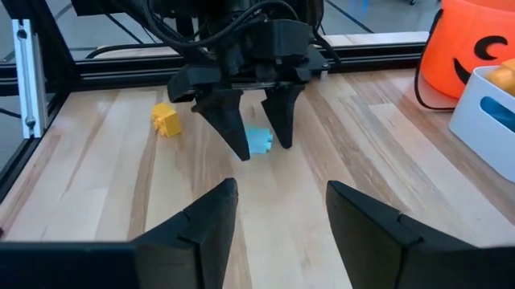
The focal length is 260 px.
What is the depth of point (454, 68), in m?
0.39
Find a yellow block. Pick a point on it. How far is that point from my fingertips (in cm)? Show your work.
Where the fingertips would meet: at (283, 190), depth ≈ 10.9 cm
Yellow block: at (165, 117), depth ≈ 31.9 cm
Ahead = object depth - fingertip depth = 31.9 - 10.9 = 21.0 cm
Right of the fingertips ≈ -12.3 cm
Down from the fingertips ≈ -5.3 cm
Total distance = √(ahead² + right² + down²) = √(21.0² + (-12.3)² + (-5.3)²) = 24.9 cm
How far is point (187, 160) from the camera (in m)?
0.31
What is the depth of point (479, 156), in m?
0.33
